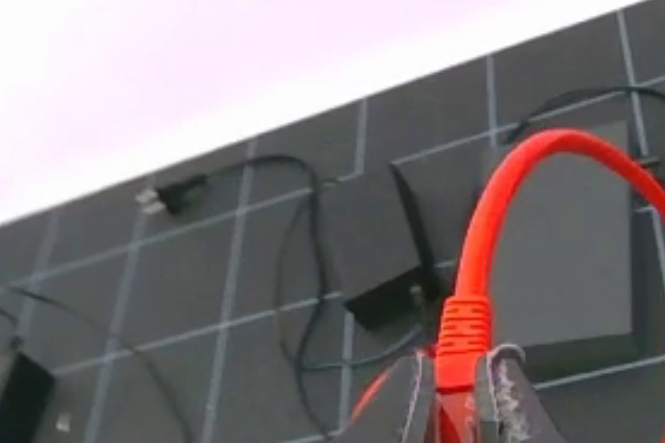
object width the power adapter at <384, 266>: 6.3cm
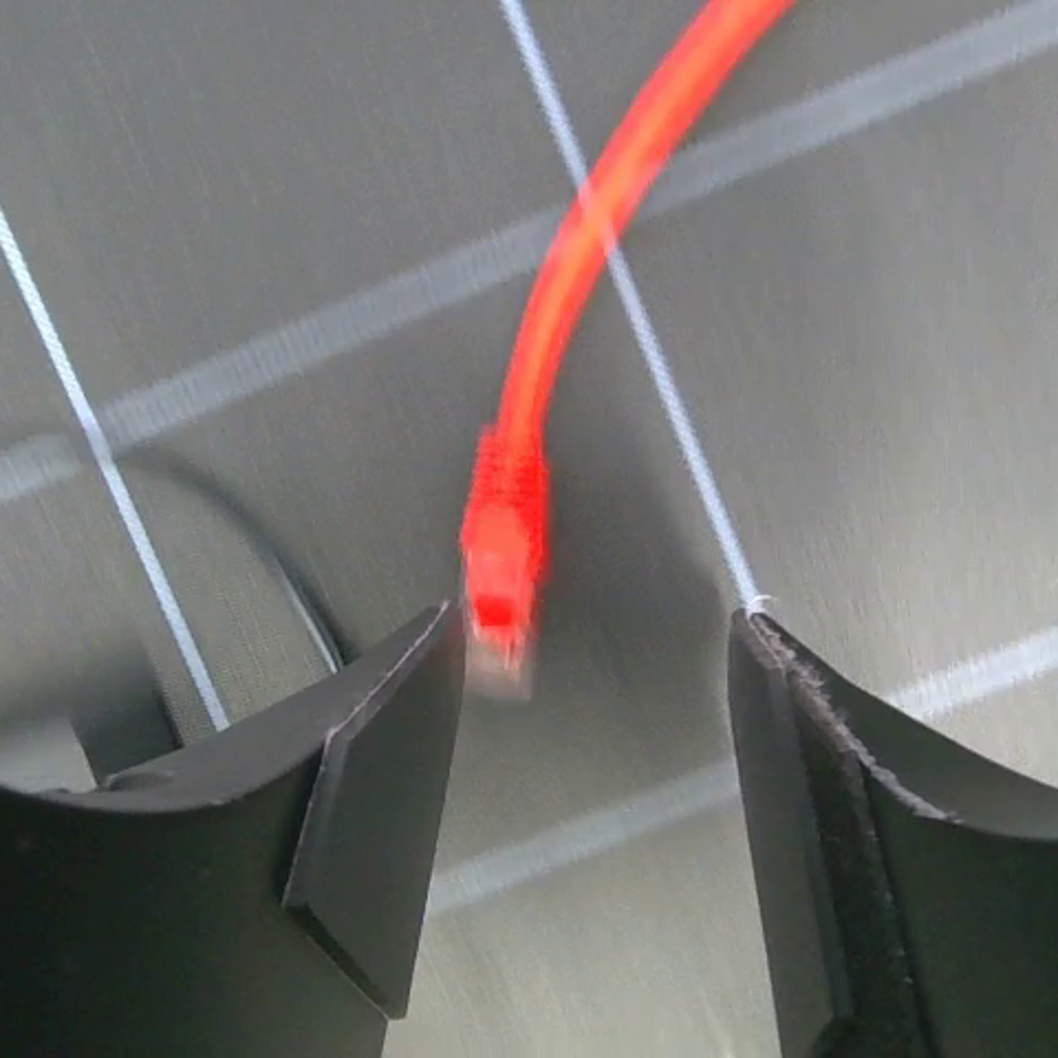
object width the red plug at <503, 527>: 1.5cm
